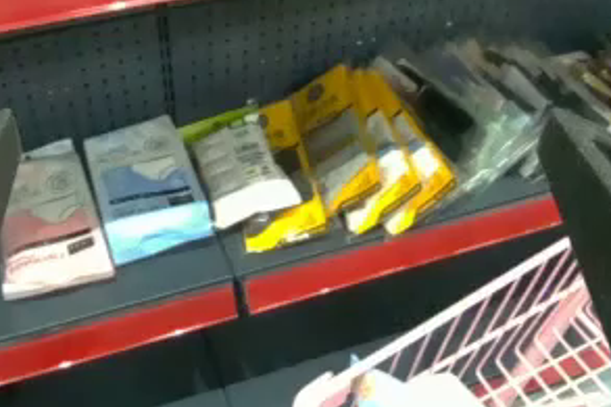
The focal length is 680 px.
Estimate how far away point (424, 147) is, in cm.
79.6
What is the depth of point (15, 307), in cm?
74.2
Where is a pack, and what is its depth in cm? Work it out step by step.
Location: (149, 190)
Edges: (98, 204), (195, 174)
Size in the image = √((195 - 98)² + (204 - 174)²) = 102 px
Physical size ≈ 11.7 cm
Depth = focal length × physical size / size in the image = 680 × 11.7 / 102 = 78.0 cm
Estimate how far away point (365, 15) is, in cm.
91.1
